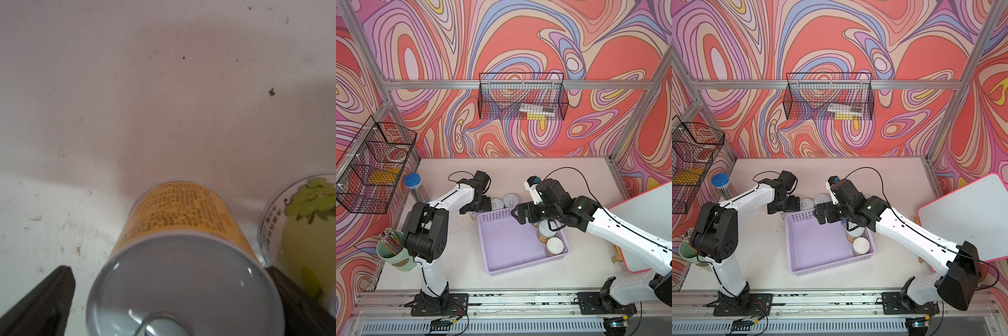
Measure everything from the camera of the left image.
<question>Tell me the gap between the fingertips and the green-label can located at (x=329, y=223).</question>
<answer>0.076 meters</answer>
